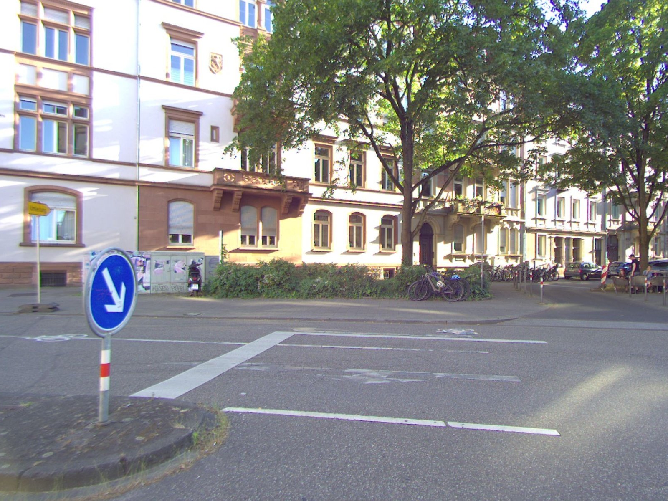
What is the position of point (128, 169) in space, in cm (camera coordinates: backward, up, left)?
(-2033, 371, 977)

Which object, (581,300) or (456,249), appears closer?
(581,300)

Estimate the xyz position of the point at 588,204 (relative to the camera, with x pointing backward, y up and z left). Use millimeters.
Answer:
(-38487, 4281, -24668)

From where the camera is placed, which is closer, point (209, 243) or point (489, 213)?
point (209, 243)

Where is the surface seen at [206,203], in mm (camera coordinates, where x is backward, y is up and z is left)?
(-21747, 2354, 6591)

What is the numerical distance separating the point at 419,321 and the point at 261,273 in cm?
723

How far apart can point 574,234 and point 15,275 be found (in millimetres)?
40487

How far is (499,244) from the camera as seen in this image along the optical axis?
32471 millimetres

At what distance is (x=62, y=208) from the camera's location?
64.6ft

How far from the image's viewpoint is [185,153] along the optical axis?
22.0 meters

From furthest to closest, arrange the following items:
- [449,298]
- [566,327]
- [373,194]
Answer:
[373,194], [449,298], [566,327]

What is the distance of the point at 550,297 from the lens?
14.7 meters

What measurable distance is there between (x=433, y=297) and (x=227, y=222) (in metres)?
12.7

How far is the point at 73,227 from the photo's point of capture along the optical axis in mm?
19569

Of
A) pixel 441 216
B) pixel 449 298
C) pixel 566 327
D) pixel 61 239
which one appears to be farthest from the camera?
pixel 441 216

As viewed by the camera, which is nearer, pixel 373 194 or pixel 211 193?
pixel 211 193

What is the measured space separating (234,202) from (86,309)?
63.8ft

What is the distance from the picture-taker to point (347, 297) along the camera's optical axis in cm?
1403

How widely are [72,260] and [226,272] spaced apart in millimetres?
8711

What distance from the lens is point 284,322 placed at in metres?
9.75

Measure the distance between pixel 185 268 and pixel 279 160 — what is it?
20.3 feet

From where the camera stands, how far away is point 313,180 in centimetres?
2465

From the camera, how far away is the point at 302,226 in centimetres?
2439
